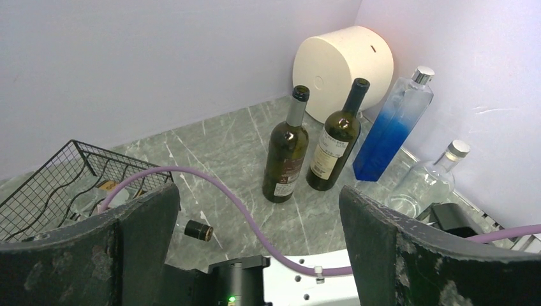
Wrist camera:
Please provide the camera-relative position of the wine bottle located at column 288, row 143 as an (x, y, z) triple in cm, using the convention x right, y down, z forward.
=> [3.3, -2.1, 50.5]
